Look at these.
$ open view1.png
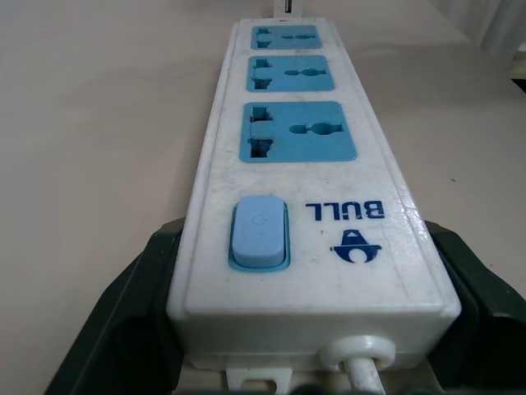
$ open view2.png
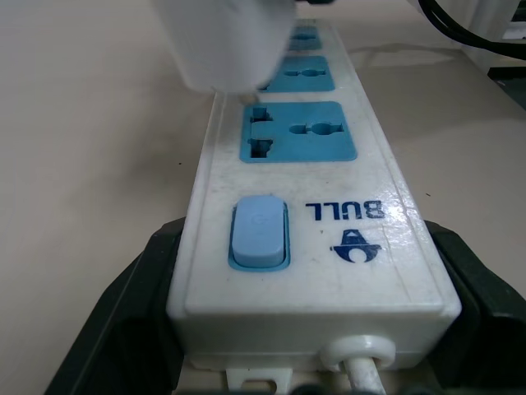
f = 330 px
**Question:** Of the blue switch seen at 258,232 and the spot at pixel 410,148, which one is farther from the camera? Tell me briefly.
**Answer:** That's the spot at pixel 410,148.

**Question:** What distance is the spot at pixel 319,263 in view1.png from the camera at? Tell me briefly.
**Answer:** Its depth is about 65 mm.

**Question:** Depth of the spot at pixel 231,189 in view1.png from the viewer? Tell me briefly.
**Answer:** Approximately 80 mm.

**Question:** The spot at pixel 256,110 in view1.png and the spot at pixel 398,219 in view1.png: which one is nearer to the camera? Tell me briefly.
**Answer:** Going with the spot at pixel 398,219 in view1.png.

